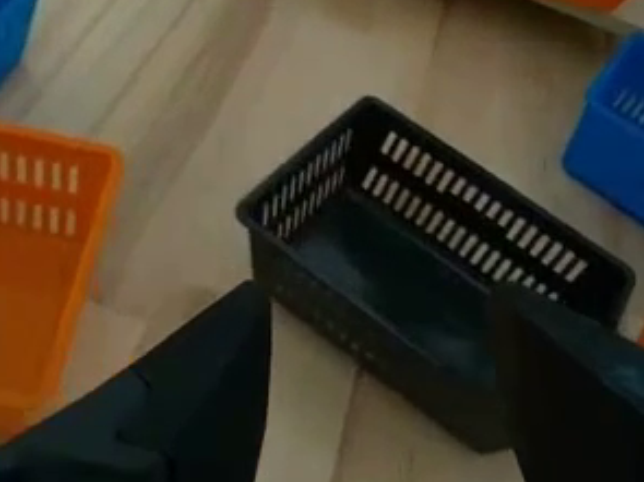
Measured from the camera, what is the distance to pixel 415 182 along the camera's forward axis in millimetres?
363

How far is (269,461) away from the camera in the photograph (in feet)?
0.947

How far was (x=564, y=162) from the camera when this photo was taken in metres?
0.443

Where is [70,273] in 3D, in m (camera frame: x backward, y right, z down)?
(-0.312, -0.110, 0.014)

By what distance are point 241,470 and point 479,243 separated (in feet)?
0.954

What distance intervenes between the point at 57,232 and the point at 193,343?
25.5cm

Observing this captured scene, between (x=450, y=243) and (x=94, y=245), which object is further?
(x=450, y=243)

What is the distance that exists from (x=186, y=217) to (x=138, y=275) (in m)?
0.042

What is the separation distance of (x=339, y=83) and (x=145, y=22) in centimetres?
12.6

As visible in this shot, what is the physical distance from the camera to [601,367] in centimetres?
7.7

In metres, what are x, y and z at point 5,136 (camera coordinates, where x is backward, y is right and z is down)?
(-0.279, -0.126, -0.042)

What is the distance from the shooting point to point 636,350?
8.1 centimetres

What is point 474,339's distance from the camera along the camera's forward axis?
1.150 feet

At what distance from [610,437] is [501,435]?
0.233 meters

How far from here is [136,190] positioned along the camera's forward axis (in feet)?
1.148

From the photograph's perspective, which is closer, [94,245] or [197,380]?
[197,380]

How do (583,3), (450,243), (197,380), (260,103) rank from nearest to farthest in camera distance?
1. (197,380)
2. (450,243)
3. (260,103)
4. (583,3)

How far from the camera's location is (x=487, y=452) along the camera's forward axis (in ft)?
1.017

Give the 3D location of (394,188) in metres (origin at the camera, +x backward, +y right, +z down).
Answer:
(-0.384, 0.039, -0.029)

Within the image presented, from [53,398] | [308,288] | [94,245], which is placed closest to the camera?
[53,398]

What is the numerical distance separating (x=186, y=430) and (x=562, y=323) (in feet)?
0.160

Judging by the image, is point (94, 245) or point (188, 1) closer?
point (94, 245)

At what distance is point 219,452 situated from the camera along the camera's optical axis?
0.245 feet
